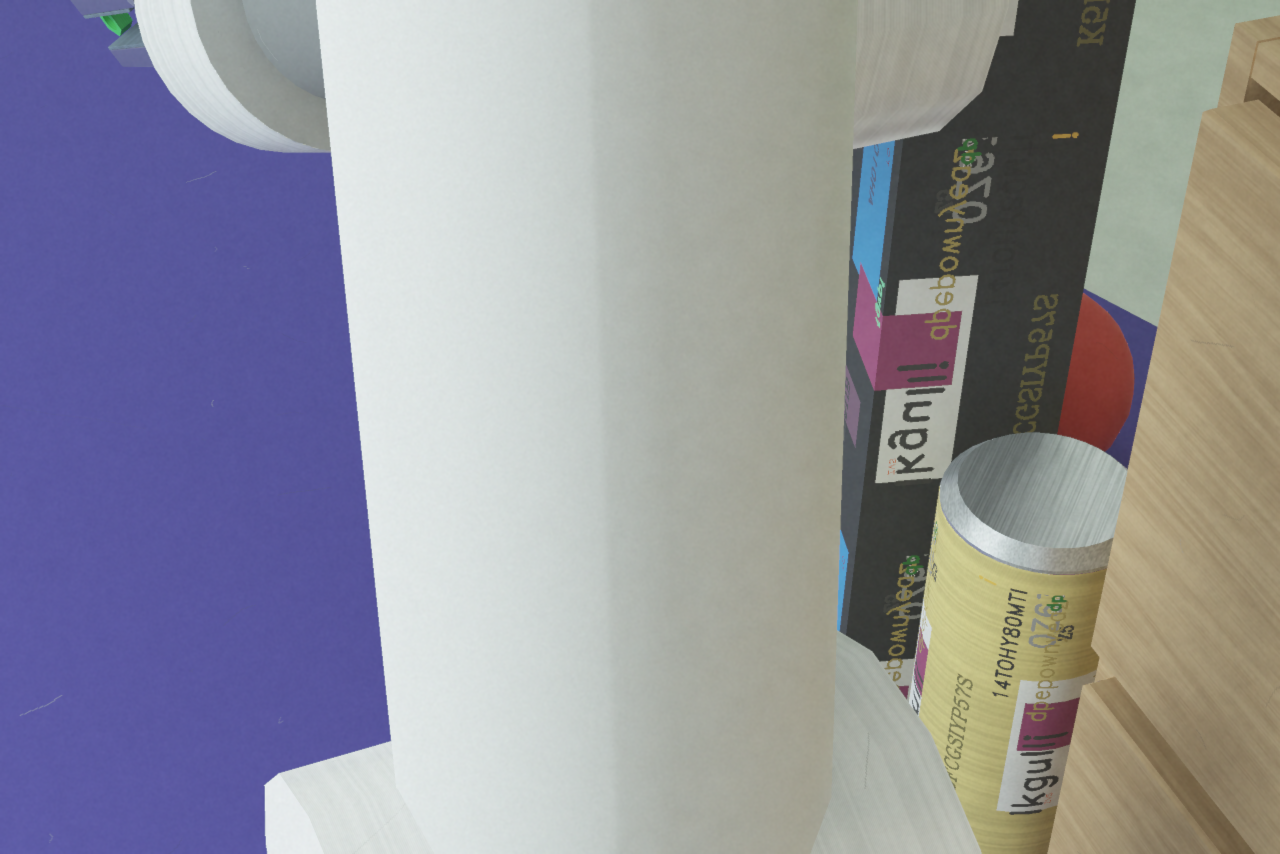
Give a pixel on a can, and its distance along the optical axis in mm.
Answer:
(1013, 624), 555 mm

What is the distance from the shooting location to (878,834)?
1.238ft

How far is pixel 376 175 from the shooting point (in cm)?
29.8

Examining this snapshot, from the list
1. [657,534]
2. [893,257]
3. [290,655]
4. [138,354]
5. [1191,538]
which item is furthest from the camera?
[138,354]

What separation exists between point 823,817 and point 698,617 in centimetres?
6.8

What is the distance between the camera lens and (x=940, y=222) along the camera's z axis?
21.91 inches

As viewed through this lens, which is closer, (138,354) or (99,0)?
(99,0)

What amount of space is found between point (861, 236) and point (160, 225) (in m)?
0.386

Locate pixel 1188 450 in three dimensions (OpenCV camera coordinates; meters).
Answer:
(0.106, 0.005, 0.434)

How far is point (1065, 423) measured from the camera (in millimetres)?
733

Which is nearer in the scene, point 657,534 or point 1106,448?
point 657,534

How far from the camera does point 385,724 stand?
675 mm

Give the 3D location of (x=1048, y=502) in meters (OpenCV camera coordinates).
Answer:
(0.101, 0.019, 0.556)

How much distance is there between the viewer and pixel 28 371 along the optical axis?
2.649 feet

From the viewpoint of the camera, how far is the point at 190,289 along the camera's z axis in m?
0.850

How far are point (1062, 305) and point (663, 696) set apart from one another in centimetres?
27.8

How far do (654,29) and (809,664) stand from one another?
0.379 ft

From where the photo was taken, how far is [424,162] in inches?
11.46
